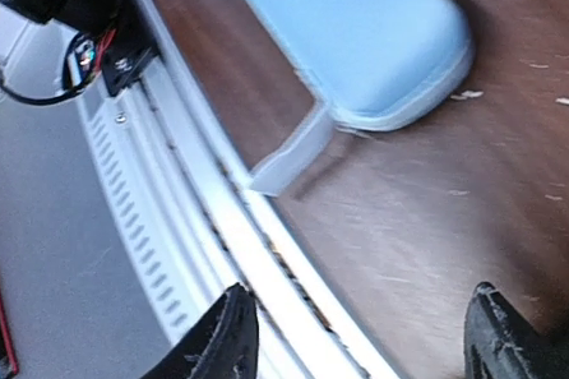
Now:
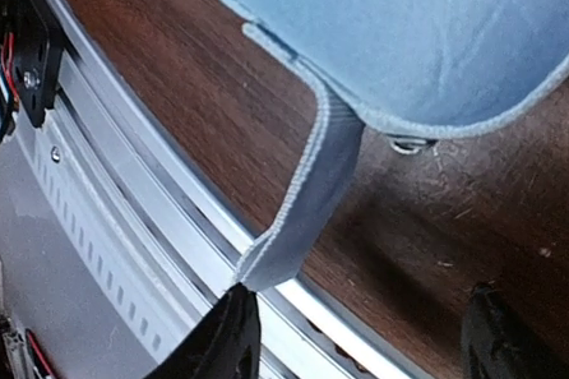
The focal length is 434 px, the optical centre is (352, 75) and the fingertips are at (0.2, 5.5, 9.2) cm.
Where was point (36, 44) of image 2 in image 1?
[134, 44]
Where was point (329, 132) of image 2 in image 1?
[323, 117]
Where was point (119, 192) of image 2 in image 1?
[168, 148]
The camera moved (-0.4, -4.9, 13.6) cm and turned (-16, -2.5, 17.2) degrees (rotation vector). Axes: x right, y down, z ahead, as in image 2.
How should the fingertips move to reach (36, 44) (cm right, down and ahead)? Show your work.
In image 1: (134, 44)
Lens distortion: too large to triangulate
Depth ≈ 20.4 cm
Right of the camera ≈ -18.3 cm
Down from the camera ≈ -1.8 cm
Offset = (right, down, depth) - fingertips = (-18.3, -1.8, 20.4) - (0.2, 5.5, 9.2) = (-18.5, -7.3, 11.2) cm
Would closing now pinch that exact spot? no
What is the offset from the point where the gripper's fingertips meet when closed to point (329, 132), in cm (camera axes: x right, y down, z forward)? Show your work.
In image 1: (323, 117)
Lens distortion: small
Without the rotation = (323, 117) rotated by (16, 2.5, -17.2) degrees = (337, 1)
Parallax in y = 1 - 132 = -131 px
Pixels from centre = 1 - 75 = -74 px
Depth = (focal length × move down - pixels from centre × move ahead) / parallax = (434 × (-4.9) - (-74) × 13.6) / (-131) = (-2126.6 - (-1006.4)) / (-131) = -1120.2 / (-131) = 8.6 cm
Right of the camera = (x - centre x) × depth / focal length = (329 - 352) × 8.6 / 434 = -0.5 cm
Down from the camera = (y - centre y) × depth / focal length = (132 - 75) × 8.6 / 434 = 1.1 cm
Offset = (right, down, depth) - fingertips = (-0.5, 1.1, 8.6) - (0.2, 5.5, 9.2) = (-0.7, -4.4, -0.6) cm
Would closing now pinch that exact spot? no
